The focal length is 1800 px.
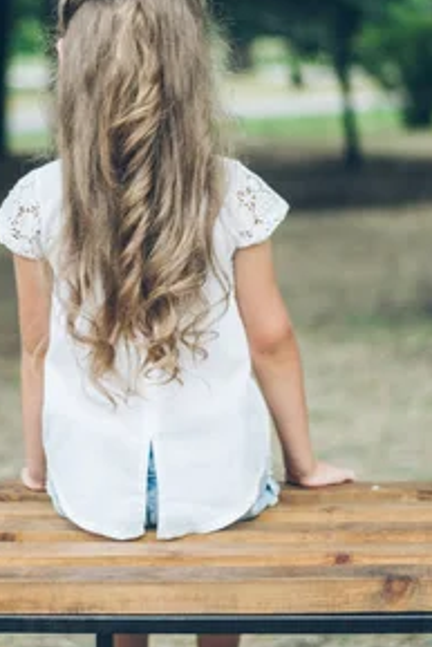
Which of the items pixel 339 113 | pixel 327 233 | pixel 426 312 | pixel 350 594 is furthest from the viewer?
pixel 339 113

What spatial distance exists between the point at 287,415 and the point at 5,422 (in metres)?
4.42

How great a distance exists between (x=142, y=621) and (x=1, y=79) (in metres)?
20.2

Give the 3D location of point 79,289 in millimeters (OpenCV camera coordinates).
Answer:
(-244, -60, 3214)

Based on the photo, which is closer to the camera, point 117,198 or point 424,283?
point 117,198

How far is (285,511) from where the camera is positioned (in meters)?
3.37

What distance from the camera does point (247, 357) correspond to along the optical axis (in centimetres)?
332

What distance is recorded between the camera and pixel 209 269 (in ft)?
10.7

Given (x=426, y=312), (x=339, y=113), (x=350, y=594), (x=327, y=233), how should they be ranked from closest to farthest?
(x=350, y=594)
(x=426, y=312)
(x=327, y=233)
(x=339, y=113)

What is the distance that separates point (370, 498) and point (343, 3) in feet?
42.7

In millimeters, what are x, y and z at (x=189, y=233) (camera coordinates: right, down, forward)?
(-47, -158, 3178)

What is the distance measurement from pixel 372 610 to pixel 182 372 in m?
0.60

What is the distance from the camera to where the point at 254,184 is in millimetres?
3290

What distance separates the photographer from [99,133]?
10.3 feet

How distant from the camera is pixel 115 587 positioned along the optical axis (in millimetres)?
2937

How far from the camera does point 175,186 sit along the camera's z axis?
10.4ft

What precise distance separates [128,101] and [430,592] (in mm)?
975

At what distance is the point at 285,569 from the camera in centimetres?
298

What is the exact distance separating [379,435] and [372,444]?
14cm

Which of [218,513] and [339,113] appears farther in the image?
[339,113]

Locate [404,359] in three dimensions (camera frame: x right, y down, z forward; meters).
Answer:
(0.93, 0.18, 8.94)

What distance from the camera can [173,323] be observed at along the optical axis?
319 cm

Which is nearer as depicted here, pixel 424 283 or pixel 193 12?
pixel 193 12
